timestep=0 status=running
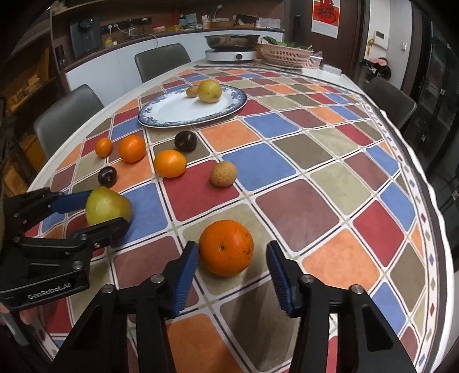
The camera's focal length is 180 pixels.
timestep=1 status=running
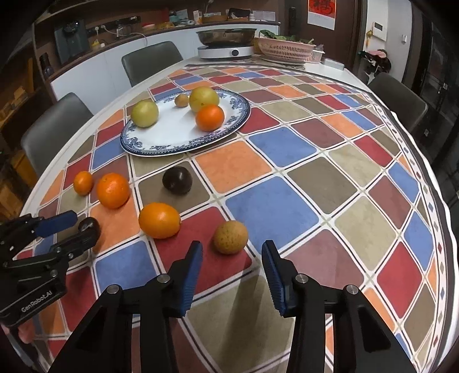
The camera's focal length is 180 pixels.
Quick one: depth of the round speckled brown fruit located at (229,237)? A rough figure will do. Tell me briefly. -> About 128 mm.
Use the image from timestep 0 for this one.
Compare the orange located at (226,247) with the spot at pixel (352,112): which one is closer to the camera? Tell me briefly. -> I'd say the orange located at (226,247).
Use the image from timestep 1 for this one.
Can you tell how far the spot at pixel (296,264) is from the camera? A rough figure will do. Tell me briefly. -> 131 mm from the camera.
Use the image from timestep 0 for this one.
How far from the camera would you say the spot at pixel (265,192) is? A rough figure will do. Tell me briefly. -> Maybe 180 mm.
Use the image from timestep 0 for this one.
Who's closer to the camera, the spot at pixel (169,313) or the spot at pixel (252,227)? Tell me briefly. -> It's the spot at pixel (169,313).
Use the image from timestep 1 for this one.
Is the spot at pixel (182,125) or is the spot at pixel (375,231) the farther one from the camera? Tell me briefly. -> Farther: the spot at pixel (182,125)
